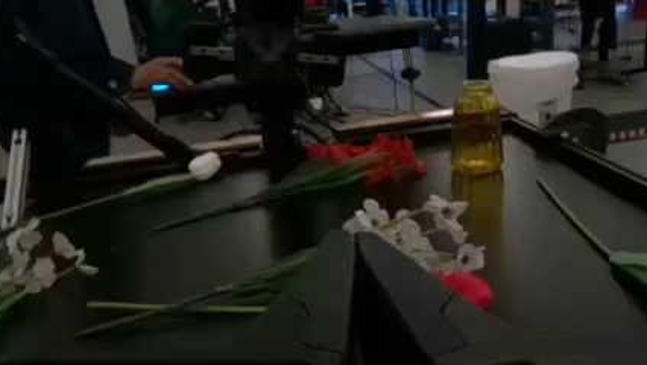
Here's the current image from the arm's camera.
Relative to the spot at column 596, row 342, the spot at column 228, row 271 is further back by 5.3 inches.
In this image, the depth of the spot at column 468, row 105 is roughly 24.2 inches.
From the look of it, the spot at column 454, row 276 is 15.2 inches from the camera.
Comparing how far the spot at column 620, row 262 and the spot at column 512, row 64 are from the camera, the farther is the spot at column 512, row 64.
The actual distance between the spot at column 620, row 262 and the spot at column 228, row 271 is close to 13.3 inches.
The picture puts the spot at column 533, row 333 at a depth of 13.9 inches.
